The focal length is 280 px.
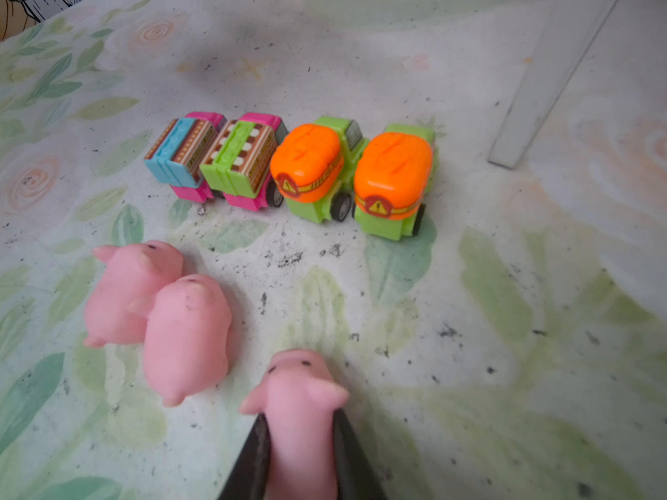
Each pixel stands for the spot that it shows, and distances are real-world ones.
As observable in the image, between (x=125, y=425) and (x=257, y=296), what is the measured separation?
0.07m

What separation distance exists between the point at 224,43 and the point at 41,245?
0.20 meters

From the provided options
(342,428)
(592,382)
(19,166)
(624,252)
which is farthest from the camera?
(19,166)

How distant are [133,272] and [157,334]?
29mm

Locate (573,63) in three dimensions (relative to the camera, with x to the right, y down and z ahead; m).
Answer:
(0.076, -0.056, 0.104)

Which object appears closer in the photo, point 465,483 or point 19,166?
point 465,483

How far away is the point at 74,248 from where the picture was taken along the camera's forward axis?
14.7cm

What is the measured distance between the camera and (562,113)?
15.9cm

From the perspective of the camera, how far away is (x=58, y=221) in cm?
15.8

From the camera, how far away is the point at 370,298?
11.9 cm

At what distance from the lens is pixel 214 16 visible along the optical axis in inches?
10.20

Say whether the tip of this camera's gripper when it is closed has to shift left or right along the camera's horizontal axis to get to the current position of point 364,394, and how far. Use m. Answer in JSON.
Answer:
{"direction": "right", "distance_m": 0.023}

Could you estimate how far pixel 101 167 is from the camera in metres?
0.18

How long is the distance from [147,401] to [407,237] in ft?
0.42

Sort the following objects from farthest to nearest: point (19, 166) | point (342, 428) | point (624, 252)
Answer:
point (19, 166), point (624, 252), point (342, 428)

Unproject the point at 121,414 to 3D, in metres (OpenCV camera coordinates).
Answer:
(-0.088, 0.064, 0.103)

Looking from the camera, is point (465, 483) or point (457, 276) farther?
point (457, 276)

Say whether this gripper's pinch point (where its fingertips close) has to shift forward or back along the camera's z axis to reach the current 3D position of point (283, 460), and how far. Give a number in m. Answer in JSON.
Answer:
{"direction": "back", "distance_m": 0.019}

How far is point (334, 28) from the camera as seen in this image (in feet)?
0.73

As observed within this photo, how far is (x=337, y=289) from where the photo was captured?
12.2 centimetres

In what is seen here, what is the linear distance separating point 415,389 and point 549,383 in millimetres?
43

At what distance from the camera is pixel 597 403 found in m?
0.10

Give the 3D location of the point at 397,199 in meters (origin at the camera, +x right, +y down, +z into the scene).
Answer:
(0.022, -0.016, 0.103)

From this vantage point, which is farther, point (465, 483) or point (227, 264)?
point (227, 264)

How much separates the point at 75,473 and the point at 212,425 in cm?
5.8

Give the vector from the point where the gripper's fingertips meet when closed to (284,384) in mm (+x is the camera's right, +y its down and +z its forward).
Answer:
(-3, -16, -7)

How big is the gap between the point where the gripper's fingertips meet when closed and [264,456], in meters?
0.02
